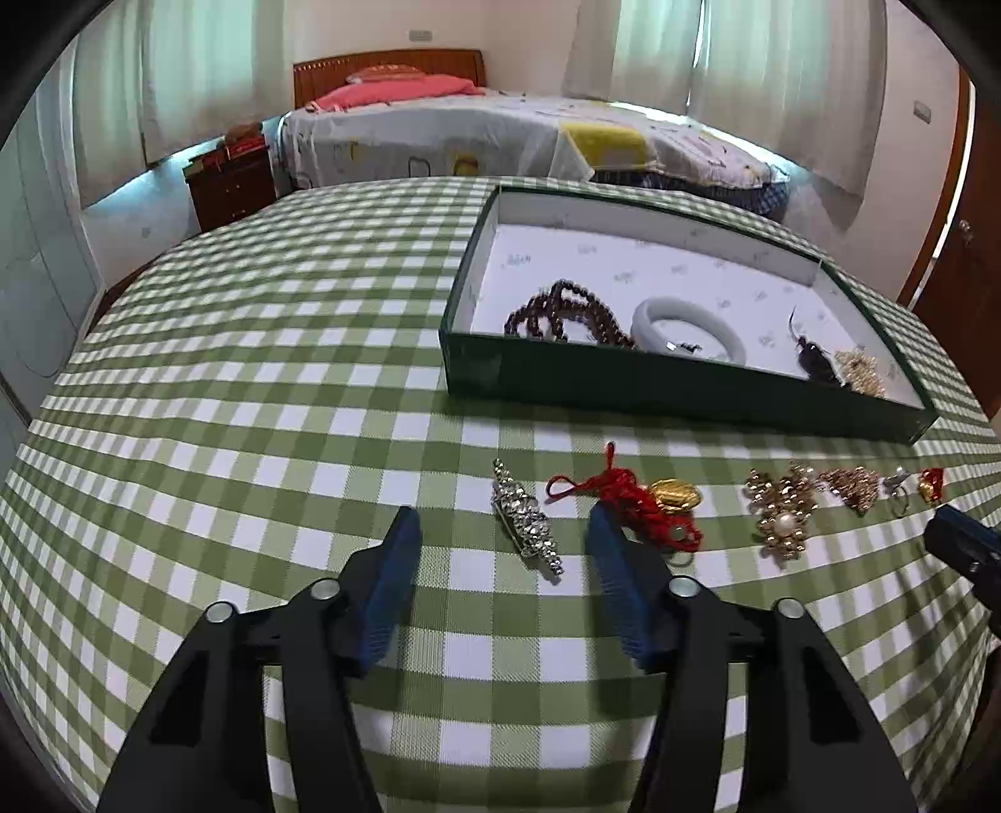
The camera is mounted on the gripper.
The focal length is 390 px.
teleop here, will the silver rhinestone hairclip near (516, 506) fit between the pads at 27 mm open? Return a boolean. true
